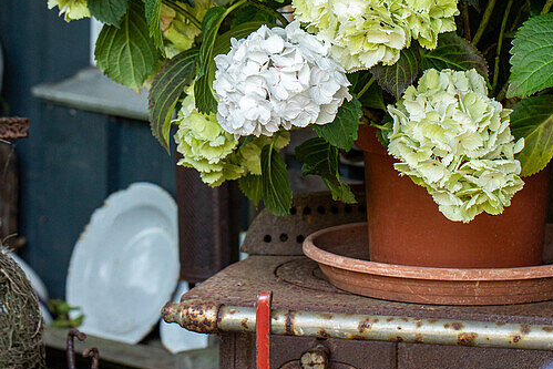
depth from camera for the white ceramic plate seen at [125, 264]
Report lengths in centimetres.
The white ceramic plate seen at [125, 264] sits about 341.9 cm away.
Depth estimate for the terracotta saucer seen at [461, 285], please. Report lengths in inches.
80.6 in.
